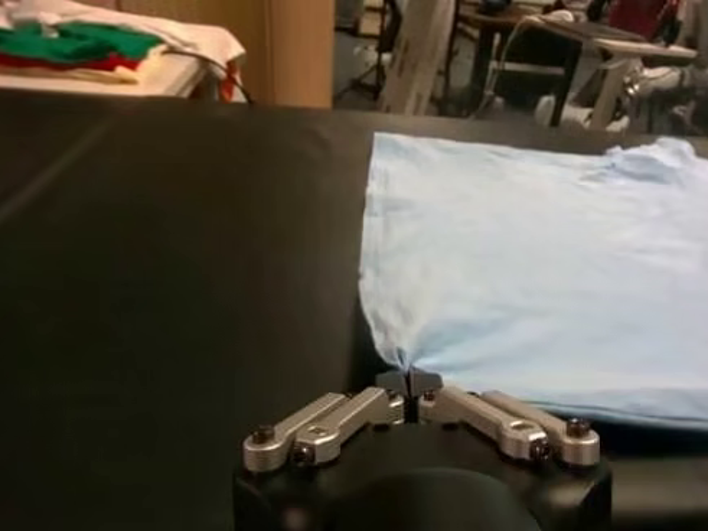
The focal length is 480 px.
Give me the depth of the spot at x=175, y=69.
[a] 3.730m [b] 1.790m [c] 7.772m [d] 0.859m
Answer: d
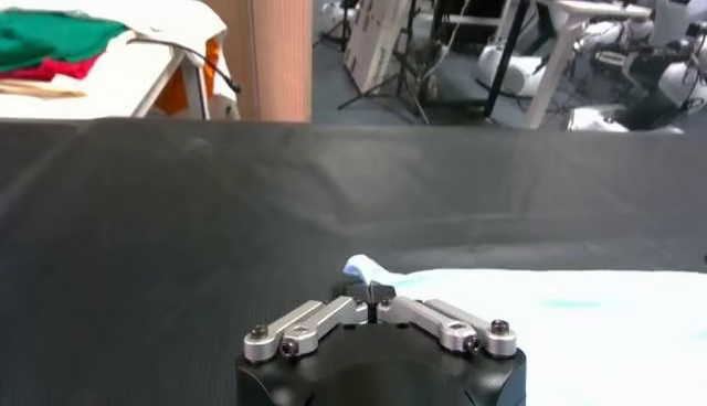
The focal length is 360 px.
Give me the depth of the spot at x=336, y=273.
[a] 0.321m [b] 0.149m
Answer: a
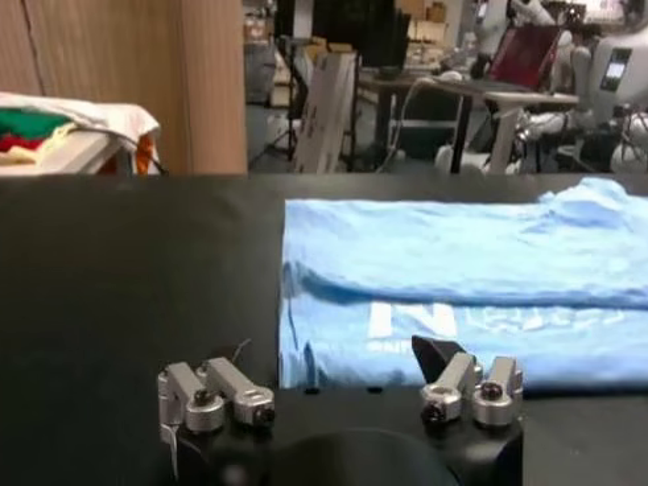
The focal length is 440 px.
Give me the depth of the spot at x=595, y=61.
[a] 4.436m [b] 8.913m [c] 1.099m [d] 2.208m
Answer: d
